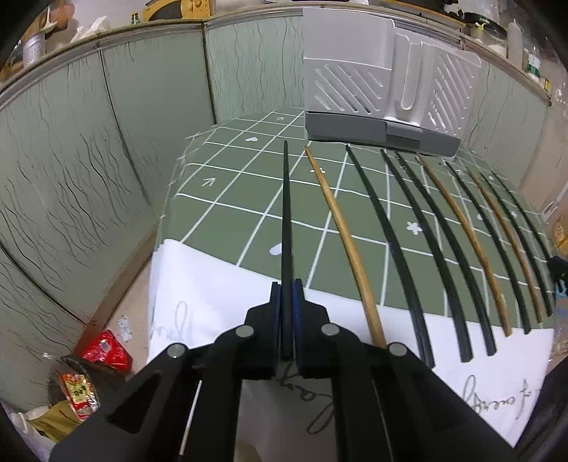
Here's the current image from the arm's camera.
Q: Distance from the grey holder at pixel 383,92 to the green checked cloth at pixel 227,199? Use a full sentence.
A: The green checked cloth at pixel 227,199 and the grey holder at pixel 383,92 are 8.7 inches apart.
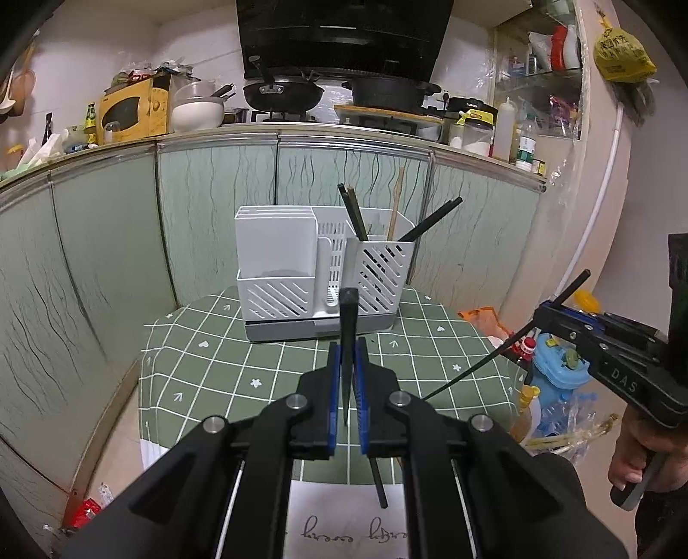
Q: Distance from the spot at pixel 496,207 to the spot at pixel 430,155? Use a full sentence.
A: The spot at pixel 430,155 and the spot at pixel 496,207 are 10.9 inches apart.
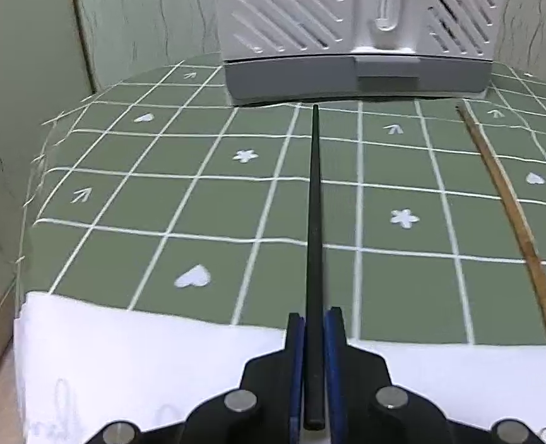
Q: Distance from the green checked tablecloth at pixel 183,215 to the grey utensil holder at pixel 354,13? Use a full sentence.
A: The grey utensil holder at pixel 354,13 and the green checked tablecloth at pixel 183,215 are 7.8 inches apart.
